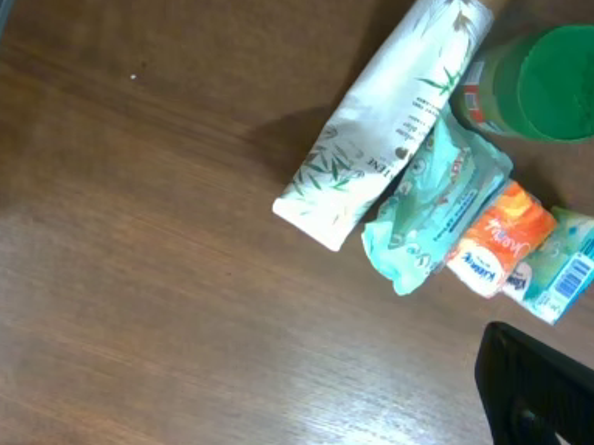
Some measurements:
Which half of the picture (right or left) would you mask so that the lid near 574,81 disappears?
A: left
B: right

B: right

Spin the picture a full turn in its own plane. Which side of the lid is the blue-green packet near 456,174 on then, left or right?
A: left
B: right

A: left

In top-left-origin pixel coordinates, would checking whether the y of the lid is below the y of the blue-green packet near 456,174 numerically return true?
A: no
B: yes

B: yes

